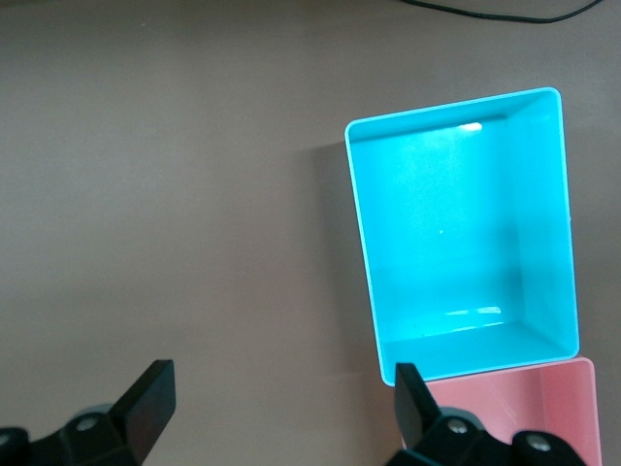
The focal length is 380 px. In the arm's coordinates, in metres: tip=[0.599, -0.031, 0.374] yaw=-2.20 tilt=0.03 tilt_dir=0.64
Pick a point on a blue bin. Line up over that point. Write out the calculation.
Blue bin: pixel (460, 183)
Going straight down, the gripper lands at: (310, 247)
Gap right in the image ≈ 0.213 m
Gap up in the image ≈ 0.090 m
Image right, in the arm's axes = (cos(yaw), sin(yaw)) = (cos(-2.20), sin(-2.20)) = (-0.589, -0.808)
Image up, in the arm's axes = (-sin(yaw), cos(yaw)) = (0.808, -0.589)
Move = gap right × image right + gap up × image up = 0.213 × (-0.589, -0.808) + 0.090 × (0.808, -0.589) = (-0.053, -0.225) m
Target = tip + move = (0.599, -0.031) + (-0.053, -0.225) = (0.546, -0.256) m
Length of the move = √((-0.053)² + (-0.225)²) = 0.231 m
Lined up already (within 0.02 m)? 0.231 ≥ 0.02, so no
